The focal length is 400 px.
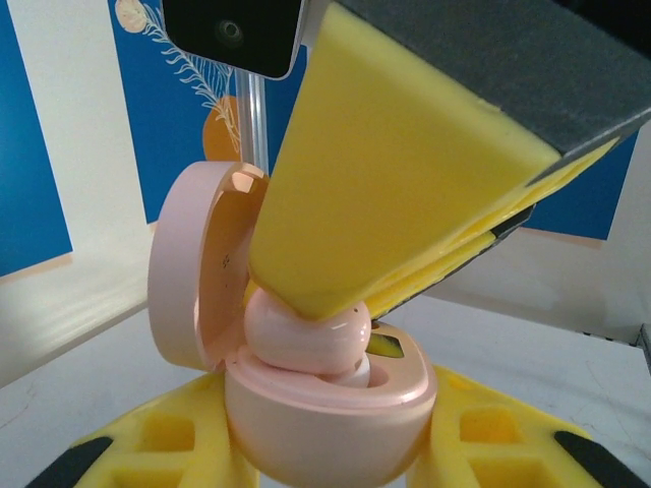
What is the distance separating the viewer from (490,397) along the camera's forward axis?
75mm

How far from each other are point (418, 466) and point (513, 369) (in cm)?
51.9

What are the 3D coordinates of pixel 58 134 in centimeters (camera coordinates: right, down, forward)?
(-34.5, -14.0, 51.0)

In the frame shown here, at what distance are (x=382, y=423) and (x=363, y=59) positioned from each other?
53 mm

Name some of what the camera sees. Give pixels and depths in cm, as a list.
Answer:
- pink bud (306, 341): 6.7 cm
- case (326, 412): 6.2 cm

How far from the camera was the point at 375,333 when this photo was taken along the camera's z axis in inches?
3.57

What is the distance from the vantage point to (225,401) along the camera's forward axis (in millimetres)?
74

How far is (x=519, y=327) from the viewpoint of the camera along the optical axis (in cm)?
60.6

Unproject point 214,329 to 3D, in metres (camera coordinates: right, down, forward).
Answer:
(-0.022, 0.017, 0.079)

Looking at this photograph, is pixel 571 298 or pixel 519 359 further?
pixel 571 298

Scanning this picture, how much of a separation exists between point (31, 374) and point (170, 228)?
0.582 m

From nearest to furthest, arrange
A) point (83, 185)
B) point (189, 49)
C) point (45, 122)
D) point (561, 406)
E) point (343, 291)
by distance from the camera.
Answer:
point (343, 291) < point (189, 49) < point (561, 406) < point (45, 122) < point (83, 185)

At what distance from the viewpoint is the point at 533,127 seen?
0.046 metres

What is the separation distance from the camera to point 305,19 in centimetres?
11.8

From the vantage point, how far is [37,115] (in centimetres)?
48.5

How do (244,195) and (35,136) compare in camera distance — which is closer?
(244,195)

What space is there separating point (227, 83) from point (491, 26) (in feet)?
2.595

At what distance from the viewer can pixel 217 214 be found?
7.4 cm
